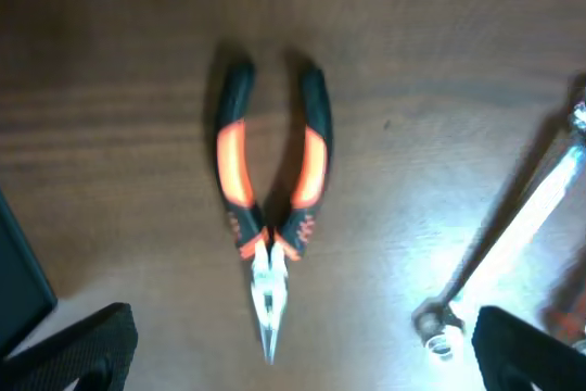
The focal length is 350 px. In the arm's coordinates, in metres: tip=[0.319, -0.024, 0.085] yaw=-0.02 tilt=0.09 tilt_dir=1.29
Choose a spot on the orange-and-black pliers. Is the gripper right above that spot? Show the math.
Orange-and-black pliers: at (265, 243)
Where the gripper would land: (301, 213)
Error right in the image ≈ -0.018 m
Error up in the image ≈ -0.019 m
Image right, in the arm's axes = (cos(yaw), sin(yaw)) = (cos(-0.02), sin(-0.02)) = (1.000, -0.020)
Image up, in the arm's axes = (-sin(yaw), cos(yaw)) = (0.020, 1.000)
Move = error right × image right + error up × image up = -0.018 × (1.000, -0.020) + (-0.019) × (0.020, 1.000) = (-0.018, -0.019) m
Target = tip + move = (0.319, -0.024) + (-0.018, -0.019) = (0.301, -0.043) m
Length of the move = √((-0.018)² + (-0.019)²) = 0.026 m
Lined up (within 0.02 m)? 0.026 ≥ 0.02, so no
